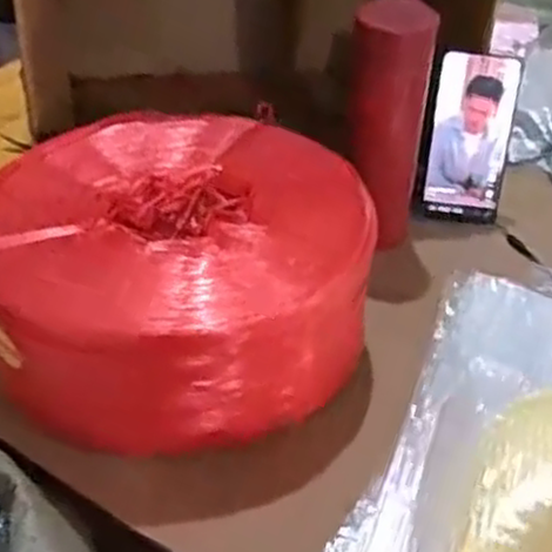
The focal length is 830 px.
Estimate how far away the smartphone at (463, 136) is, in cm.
78.8
